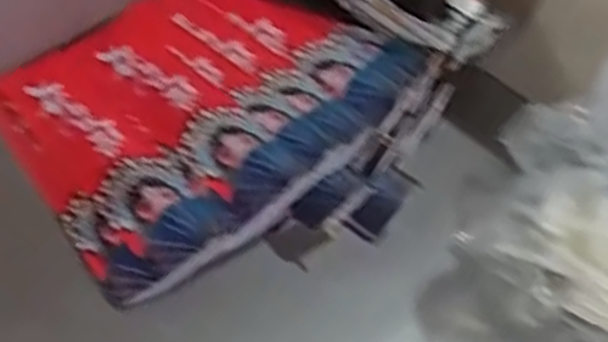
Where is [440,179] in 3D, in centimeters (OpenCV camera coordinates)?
(12.6, 0.8, 79.5)

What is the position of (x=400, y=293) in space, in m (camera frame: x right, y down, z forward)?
(0.081, 0.105, 0.718)

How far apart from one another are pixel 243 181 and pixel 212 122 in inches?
2.70

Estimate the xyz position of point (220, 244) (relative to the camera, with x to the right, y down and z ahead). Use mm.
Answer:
(-67, 59, 664)

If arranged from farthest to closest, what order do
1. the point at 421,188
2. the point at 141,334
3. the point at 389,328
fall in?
the point at 421,188 > the point at 389,328 > the point at 141,334

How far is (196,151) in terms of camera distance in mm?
708

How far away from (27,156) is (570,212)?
486 mm

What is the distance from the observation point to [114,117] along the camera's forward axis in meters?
0.76

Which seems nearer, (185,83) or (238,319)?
(238,319)

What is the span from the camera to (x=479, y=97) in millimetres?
947

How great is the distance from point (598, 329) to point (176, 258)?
0.37 metres

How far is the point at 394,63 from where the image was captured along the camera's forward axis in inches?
31.50

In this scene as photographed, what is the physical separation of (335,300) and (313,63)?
9.33 inches

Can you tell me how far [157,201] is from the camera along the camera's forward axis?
667mm

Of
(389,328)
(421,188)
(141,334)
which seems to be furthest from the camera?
(421,188)

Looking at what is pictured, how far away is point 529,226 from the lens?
78.4cm

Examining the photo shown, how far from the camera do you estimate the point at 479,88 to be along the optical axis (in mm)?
943

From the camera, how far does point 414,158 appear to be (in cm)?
79.1

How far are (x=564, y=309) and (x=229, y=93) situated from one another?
1.139ft

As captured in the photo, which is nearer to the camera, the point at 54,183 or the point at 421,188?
the point at 54,183

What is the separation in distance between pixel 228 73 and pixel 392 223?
20.6cm

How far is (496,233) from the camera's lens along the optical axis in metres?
0.77

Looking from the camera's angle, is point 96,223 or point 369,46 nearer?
point 96,223
